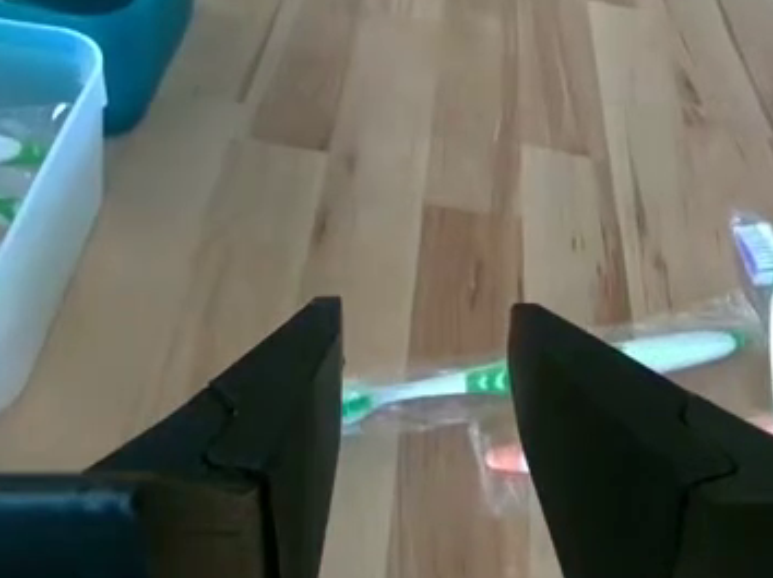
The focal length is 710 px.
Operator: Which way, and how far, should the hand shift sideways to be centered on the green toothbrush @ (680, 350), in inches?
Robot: 4.3 right
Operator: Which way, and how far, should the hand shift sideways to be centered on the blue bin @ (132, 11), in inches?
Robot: 3.9 left
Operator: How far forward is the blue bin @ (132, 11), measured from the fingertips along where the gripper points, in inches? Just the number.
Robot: 7.1
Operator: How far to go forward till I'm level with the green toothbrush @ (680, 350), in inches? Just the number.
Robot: 5.6
